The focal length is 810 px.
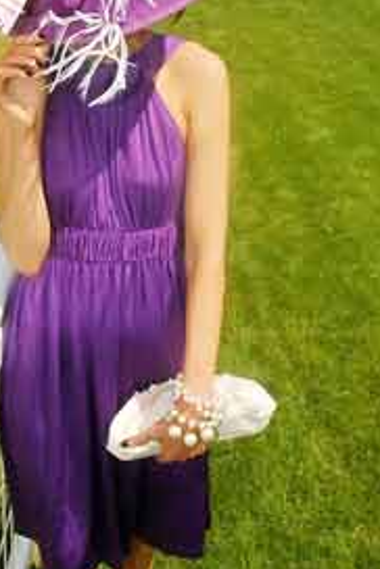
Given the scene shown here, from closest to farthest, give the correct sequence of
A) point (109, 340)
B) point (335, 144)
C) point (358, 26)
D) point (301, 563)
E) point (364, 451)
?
1. point (109, 340)
2. point (301, 563)
3. point (364, 451)
4. point (335, 144)
5. point (358, 26)

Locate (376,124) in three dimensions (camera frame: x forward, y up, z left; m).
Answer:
(6.86, 1.36, -1.56)

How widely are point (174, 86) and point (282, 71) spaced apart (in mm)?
7076

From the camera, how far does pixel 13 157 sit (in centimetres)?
142

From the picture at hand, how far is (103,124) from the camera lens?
4.80 ft

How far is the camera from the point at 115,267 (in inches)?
63.5

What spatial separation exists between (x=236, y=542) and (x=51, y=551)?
1.10m

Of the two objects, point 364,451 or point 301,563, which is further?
point 364,451

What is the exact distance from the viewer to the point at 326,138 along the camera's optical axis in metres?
6.50

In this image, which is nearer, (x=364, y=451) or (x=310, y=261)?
(x=364, y=451)

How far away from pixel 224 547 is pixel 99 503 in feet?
3.39

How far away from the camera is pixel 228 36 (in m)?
9.58

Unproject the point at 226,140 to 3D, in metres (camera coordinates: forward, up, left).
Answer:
(1.56, 0.28, -0.07)

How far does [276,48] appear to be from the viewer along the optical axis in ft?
29.8

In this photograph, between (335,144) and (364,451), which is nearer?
(364,451)

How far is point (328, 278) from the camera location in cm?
449

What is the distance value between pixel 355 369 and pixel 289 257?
3.63ft

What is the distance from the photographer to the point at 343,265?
4628 millimetres

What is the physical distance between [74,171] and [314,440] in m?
2.07

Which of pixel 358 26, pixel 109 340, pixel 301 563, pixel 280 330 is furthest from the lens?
pixel 358 26

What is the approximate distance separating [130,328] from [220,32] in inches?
343

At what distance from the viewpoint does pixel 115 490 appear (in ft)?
6.04

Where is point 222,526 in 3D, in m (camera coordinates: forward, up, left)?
(2.84, -0.80, -0.10)
